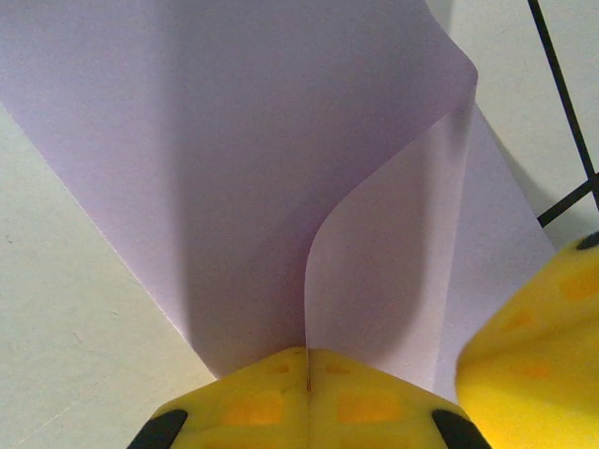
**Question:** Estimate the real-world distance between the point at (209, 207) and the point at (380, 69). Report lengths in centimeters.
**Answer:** 5.5 cm

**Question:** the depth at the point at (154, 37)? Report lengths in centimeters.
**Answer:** 8.1 cm

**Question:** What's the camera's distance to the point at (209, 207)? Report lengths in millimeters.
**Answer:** 86 mm

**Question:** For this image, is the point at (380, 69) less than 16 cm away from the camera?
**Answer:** Yes

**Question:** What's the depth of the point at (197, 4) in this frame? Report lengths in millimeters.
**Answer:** 83 mm

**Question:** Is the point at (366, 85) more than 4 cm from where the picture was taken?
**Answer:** Yes

